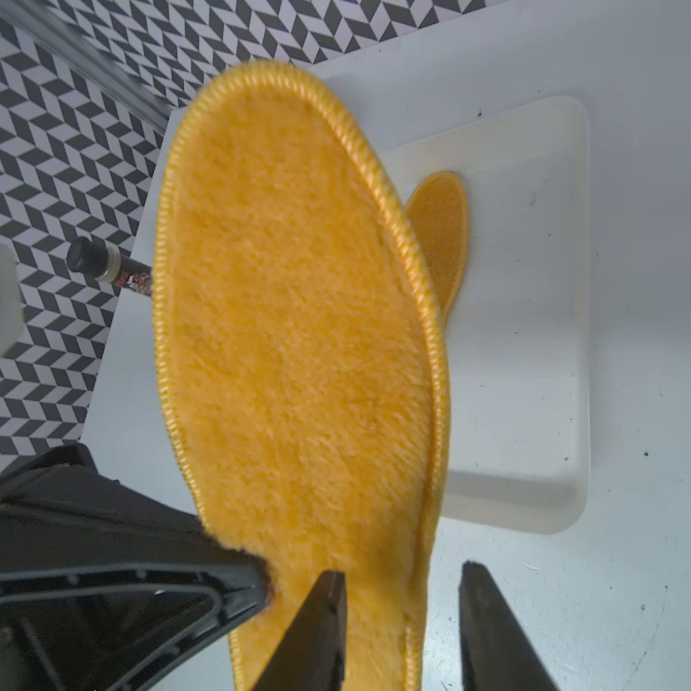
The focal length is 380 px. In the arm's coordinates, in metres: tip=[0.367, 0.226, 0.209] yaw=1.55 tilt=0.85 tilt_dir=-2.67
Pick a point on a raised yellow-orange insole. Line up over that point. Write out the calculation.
Raised yellow-orange insole: pixel (297, 329)
Where the gripper would land: (376, 580)
Gap right in the picture ~ -0.012 m
Gap up in the picture ~ 0.057 m
Picture right, in the arm's axes = (cos(yaw), sin(yaw)) = (cos(1.55), sin(1.55)) = (0.021, 1.000)
Picture up, in the arm's axes = (-sin(yaw), cos(yaw)) = (-1.000, 0.021)
Move = gap right * picture right + gap up * picture up = -0.012 * (0.021, 1.000) + 0.057 * (-1.000, 0.021) = (-0.057, -0.011) m
Target = tip + move = (0.367, 0.226) + (-0.057, -0.011) = (0.310, 0.215) m
Length of the move = sqrt((-0.057)**2 + (-0.011)**2) = 0.058 m
Lined up to begin with (within 0.02 m)? 0.058 >= 0.02, so no
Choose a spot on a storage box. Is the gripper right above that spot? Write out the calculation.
Storage box: pixel (580, 300)
Where the gripper would land: (376, 580)
Gap right in the picture ~ 0.055 m
Gap up in the picture ~ 0.133 m
Picture right, in the arm's axes = (cos(yaw), sin(yaw)) = (cos(1.55), sin(1.55)) = (0.021, 1.000)
Picture up, in the arm's axes = (-sin(yaw), cos(yaw)) = (-1.000, 0.021)
Move = gap right * picture right + gap up * picture up = 0.055 * (0.021, 1.000) + 0.133 * (-1.000, 0.021) = (-0.132, 0.058) m
Target = tip + move = (0.367, 0.226) + (-0.132, 0.058) = (0.235, 0.284) m
Length of the move = sqrt((-0.132)**2 + 0.058**2) = 0.144 m
Lined up (within 0.02 m)? 0.144 >= 0.02, so no
